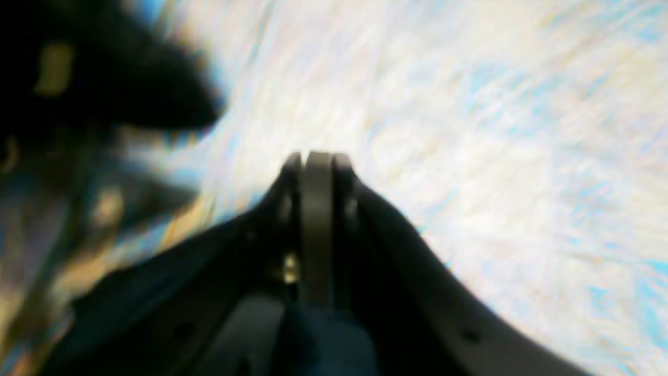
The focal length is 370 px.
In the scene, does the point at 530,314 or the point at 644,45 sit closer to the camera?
the point at 530,314

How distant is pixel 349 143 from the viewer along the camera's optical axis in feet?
0.898

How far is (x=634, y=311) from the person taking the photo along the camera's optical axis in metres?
0.310

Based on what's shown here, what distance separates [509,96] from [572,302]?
0.183 m

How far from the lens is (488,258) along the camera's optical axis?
283mm

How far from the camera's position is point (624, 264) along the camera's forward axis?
1.060 ft

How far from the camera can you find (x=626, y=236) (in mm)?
334

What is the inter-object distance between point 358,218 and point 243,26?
0.237m

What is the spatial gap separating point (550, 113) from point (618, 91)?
0.358 ft

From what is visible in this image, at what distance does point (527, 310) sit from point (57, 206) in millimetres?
324

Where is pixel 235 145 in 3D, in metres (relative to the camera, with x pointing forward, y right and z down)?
(0.246, -0.067, -0.029)

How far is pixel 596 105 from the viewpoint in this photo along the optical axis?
0.373 metres

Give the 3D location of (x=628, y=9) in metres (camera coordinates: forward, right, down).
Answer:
(0.443, 0.346, -0.209)

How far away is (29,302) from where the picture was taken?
0.598 feet

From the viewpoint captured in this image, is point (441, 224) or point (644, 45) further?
point (644, 45)

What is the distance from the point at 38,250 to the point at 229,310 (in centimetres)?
19.3

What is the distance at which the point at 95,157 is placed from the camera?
215mm

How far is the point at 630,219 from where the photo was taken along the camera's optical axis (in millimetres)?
341

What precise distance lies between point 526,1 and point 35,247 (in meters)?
0.464

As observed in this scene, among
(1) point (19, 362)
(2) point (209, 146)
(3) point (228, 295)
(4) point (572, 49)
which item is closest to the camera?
(3) point (228, 295)

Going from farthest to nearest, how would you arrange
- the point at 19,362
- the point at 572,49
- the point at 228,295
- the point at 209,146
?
the point at 572,49, the point at 209,146, the point at 19,362, the point at 228,295

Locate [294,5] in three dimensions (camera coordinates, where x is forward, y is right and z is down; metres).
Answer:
(0.295, -0.032, -0.145)

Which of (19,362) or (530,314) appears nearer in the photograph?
(19,362)
